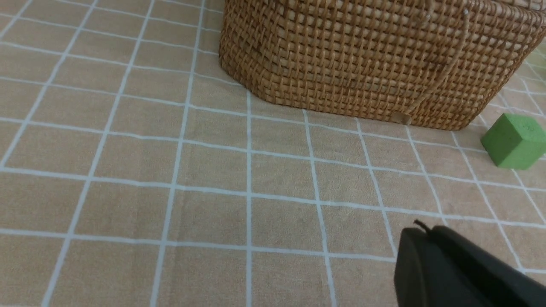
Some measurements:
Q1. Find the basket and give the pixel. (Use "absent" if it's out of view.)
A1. (x=375, y=64)

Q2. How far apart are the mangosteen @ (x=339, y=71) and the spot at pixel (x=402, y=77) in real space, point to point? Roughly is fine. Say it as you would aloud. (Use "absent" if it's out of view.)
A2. absent

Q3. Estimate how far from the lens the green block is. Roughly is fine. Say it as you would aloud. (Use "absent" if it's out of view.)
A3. three hundred twenty-nine millimetres

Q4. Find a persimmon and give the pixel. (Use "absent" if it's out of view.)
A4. absent

